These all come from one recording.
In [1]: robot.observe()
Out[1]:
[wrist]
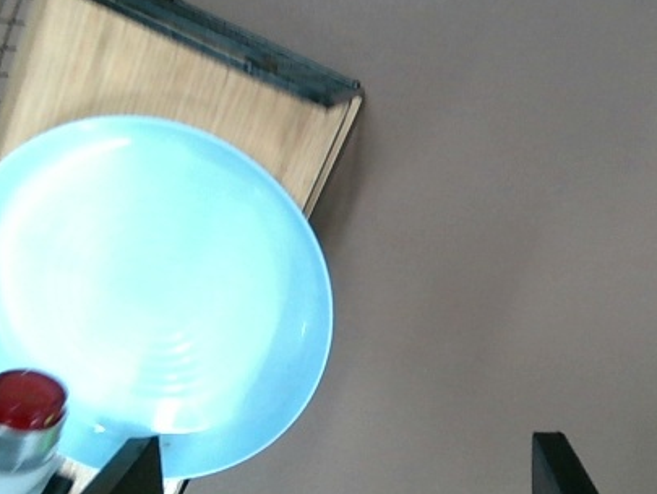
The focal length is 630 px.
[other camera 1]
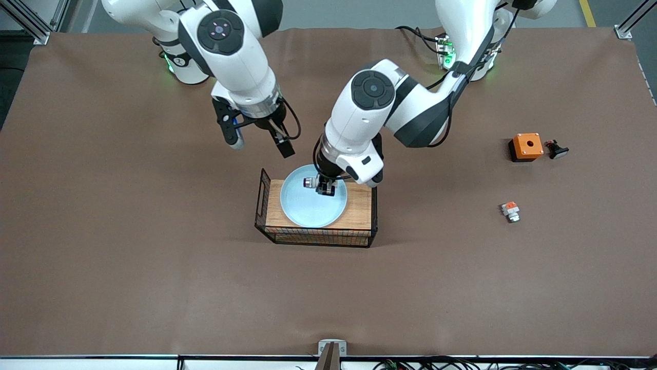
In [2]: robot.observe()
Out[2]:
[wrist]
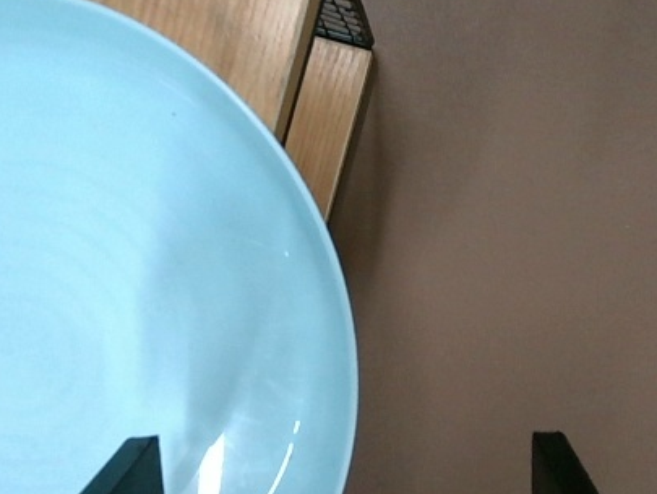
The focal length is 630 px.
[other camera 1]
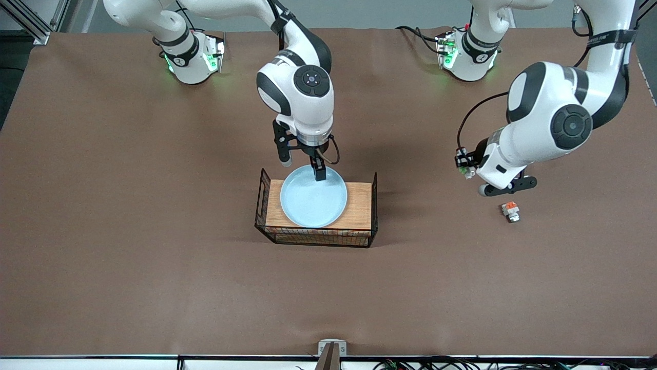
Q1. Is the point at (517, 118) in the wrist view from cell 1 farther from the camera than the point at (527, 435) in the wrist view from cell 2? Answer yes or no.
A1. yes

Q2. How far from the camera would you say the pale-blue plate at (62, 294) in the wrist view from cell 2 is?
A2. 16.6 centimetres

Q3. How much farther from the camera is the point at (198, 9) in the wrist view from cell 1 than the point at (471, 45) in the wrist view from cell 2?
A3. 13.4 centimetres

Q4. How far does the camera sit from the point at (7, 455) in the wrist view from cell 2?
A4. 17.2 centimetres

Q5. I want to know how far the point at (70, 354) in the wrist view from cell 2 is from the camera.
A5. 16.7 centimetres

